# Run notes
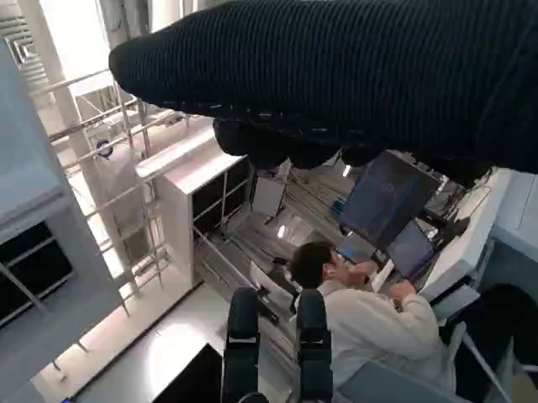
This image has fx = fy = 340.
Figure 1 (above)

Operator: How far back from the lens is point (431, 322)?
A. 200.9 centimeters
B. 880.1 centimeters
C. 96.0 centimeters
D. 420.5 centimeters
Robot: C. 96.0 centimeters
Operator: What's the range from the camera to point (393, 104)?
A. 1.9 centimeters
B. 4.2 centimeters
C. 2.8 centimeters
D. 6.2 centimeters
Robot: D. 6.2 centimeters
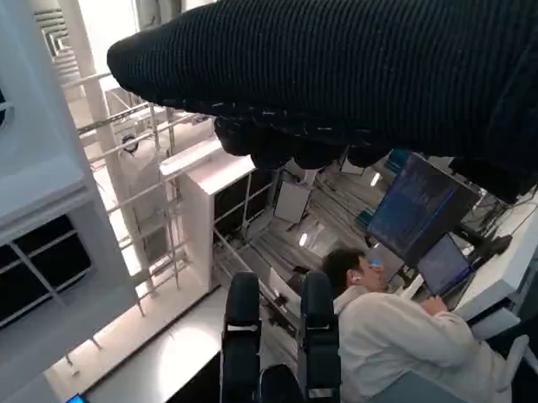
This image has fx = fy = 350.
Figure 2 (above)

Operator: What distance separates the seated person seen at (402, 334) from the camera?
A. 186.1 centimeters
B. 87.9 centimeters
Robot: B. 87.9 centimeters
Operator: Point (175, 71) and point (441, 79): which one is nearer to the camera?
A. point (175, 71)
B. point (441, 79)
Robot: B. point (441, 79)
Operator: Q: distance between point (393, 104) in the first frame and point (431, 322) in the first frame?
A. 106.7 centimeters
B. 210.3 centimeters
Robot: A. 106.7 centimeters
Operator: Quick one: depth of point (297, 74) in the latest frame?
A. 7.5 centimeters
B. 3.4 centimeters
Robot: A. 7.5 centimeters
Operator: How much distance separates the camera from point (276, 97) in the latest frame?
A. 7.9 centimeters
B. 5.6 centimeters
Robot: A. 7.9 centimeters
